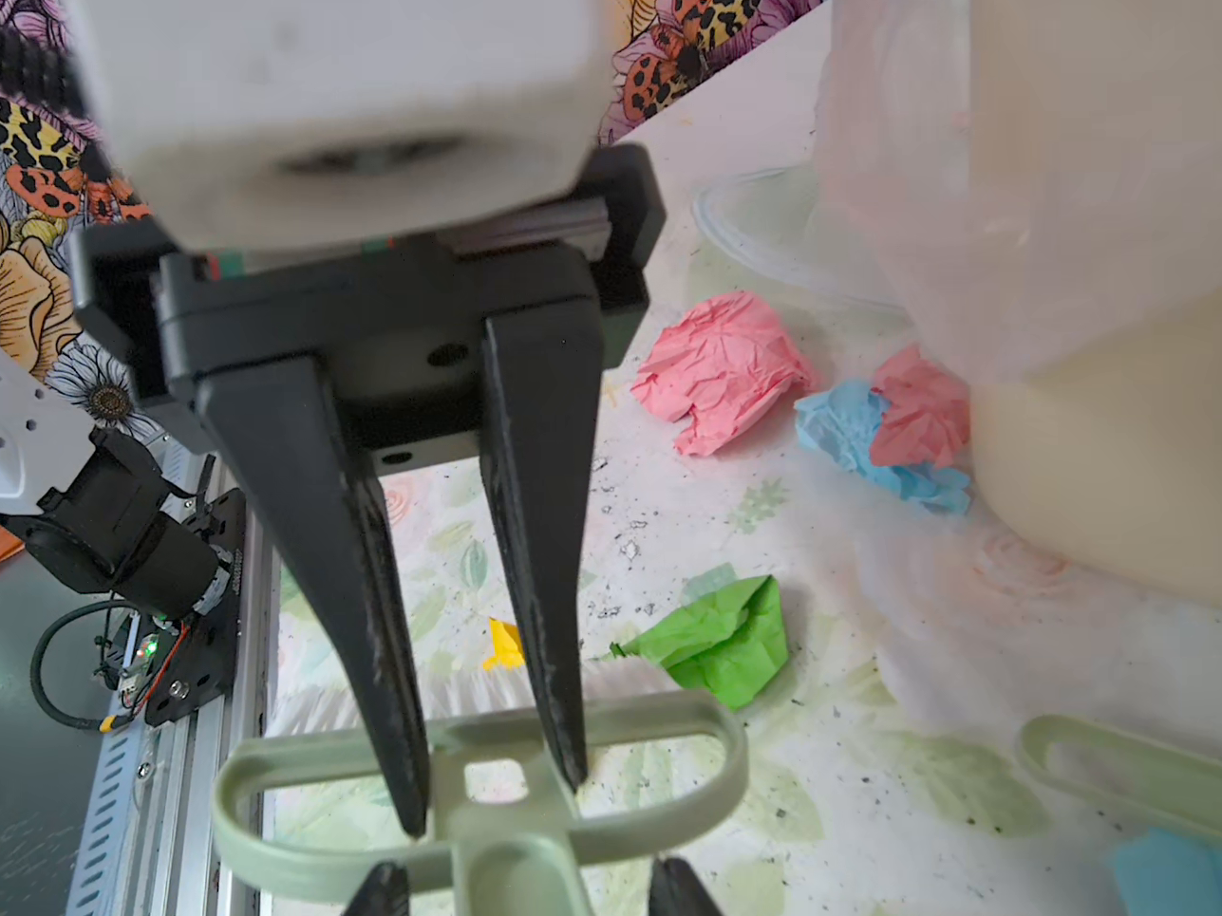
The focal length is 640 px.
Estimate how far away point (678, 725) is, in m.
0.142
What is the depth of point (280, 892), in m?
0.100
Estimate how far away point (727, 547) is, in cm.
32.3
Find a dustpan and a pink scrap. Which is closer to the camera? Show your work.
Dustpan: at (1199, 804), depth ≈ 18.1 cm
Pink scrap: at (724, 362), depth ≈ 35.4 cm
Depths: 18.1 < 35.4
Closer: dustpan
